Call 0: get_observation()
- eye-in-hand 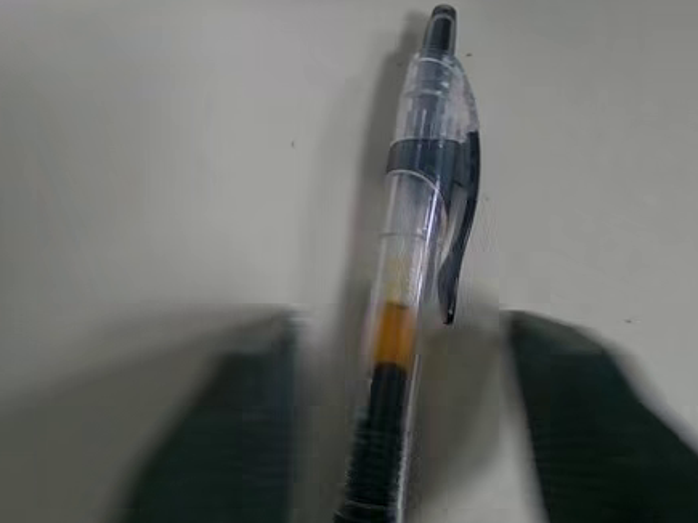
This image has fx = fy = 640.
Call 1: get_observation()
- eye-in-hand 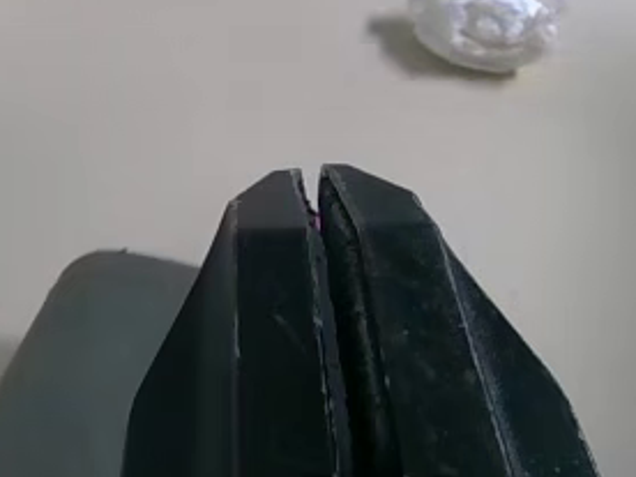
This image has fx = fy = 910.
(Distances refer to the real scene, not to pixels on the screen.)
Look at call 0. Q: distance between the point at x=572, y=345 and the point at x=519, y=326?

1.3 centimetres.

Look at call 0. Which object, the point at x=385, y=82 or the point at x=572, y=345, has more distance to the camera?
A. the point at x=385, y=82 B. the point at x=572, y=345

A.

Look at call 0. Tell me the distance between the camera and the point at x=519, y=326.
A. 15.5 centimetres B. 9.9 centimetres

B.

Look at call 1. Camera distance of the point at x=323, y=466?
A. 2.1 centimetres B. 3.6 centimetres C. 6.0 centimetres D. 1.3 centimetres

C.

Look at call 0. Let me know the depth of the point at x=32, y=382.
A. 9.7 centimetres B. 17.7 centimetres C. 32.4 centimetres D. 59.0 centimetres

A.

